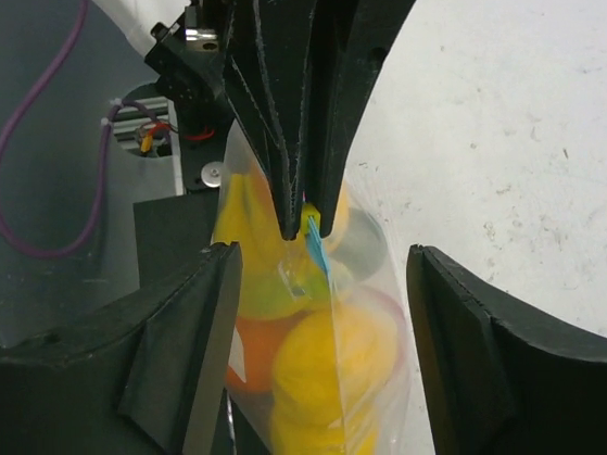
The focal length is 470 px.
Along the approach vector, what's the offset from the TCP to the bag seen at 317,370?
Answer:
About 1.0 centimetres.
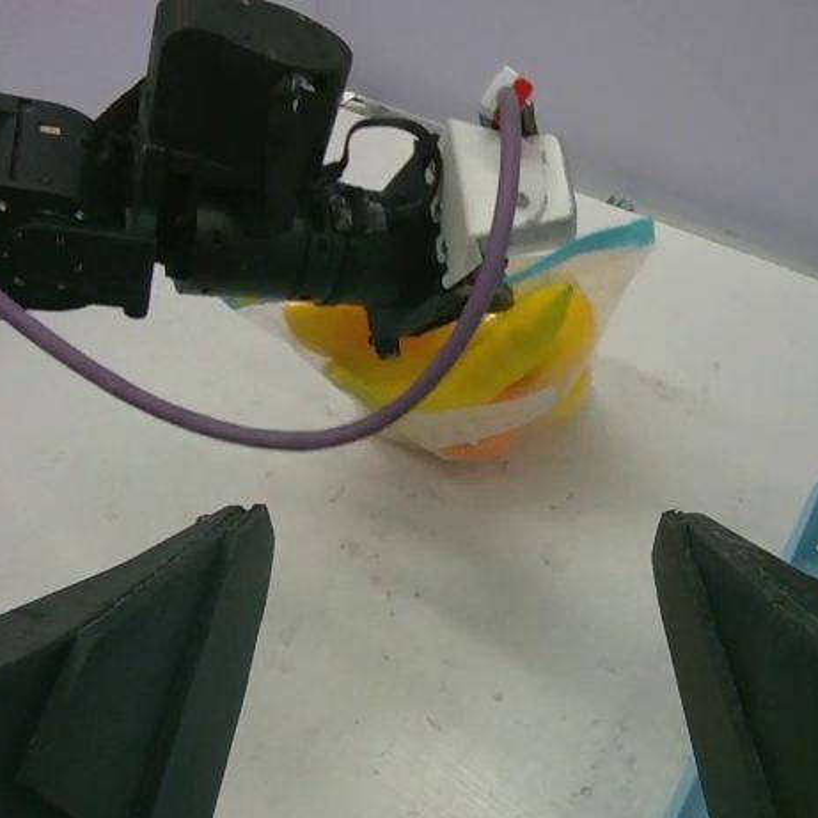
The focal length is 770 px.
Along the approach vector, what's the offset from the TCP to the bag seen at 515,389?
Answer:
About 26.5 centimetres.
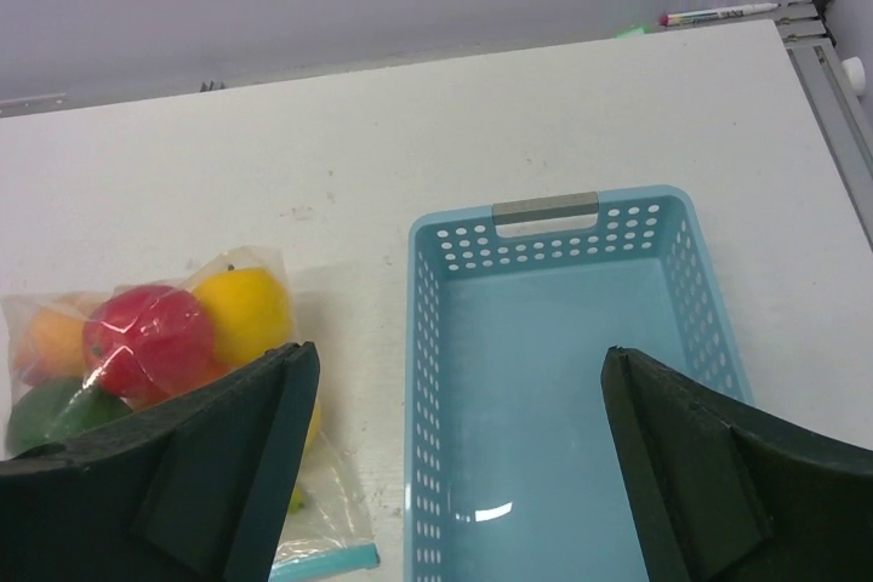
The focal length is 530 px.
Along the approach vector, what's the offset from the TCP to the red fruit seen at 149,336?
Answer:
About 10.8 centimetres.
